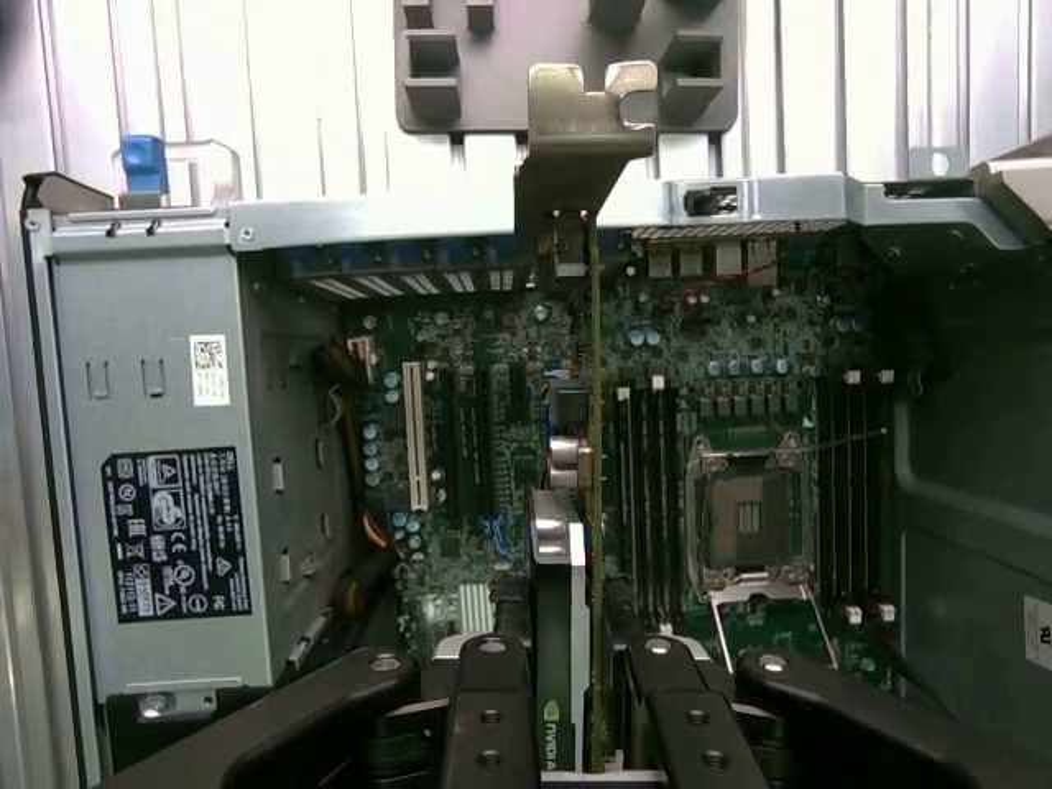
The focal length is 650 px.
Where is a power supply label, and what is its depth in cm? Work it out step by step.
Pixel: (173, 500)
Endpoints: (168, 451), (184, 619)
Size in the image = sqrt((184 - 168)^2 + (619 - 451)^2) = 169 px
Actual size: about 6.4 cm
Distance = focal length * actual size / size in the image = 650 * 6.4 / 169 = 24.6 cm
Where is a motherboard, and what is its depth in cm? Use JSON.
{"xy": [747, 385], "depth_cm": 39.0}
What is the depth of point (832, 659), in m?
0.402
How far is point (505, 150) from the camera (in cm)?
39.7
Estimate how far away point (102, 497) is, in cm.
23.6
